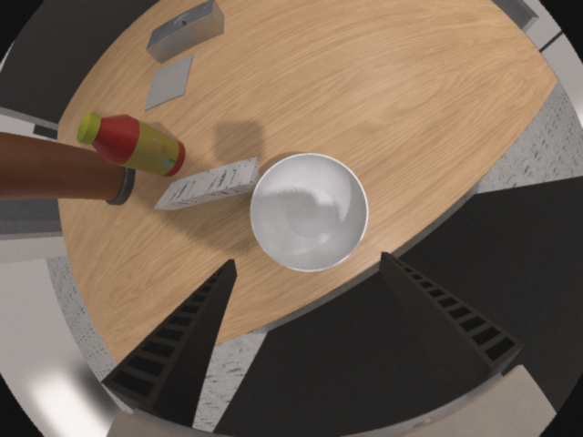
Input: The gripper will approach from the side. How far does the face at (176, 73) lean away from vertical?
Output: 90°
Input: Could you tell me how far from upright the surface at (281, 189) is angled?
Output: 46°
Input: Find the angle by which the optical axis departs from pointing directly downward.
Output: 9°
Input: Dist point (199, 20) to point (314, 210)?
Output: 35.1 centimeters
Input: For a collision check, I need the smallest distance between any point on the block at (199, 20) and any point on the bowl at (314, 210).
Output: 29.0 centimeters
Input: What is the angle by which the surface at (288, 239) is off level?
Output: 41°
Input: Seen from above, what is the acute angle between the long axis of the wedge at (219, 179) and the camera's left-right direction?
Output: 10°
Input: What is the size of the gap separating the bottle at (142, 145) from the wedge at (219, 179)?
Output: 0.9 centimeters
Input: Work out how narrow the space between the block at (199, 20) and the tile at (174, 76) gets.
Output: 1.9 centimeters
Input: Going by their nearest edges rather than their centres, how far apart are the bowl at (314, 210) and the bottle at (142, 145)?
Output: 12.9 centimeters
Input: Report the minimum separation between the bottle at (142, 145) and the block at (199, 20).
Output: 19.4 centimeters
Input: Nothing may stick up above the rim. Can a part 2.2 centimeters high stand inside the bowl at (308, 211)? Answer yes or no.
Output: yes
